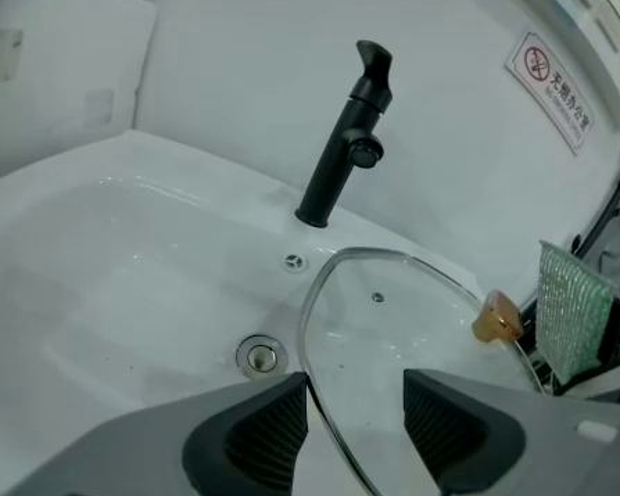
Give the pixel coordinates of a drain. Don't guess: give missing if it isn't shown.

(260, 358)

